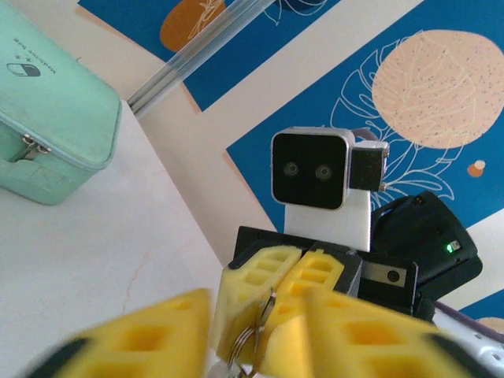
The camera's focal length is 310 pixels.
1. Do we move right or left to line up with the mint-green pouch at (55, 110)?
left
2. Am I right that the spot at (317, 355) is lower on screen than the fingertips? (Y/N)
Y
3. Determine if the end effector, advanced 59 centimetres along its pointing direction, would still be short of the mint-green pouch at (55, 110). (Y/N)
N
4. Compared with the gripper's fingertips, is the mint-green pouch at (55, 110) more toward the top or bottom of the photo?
top
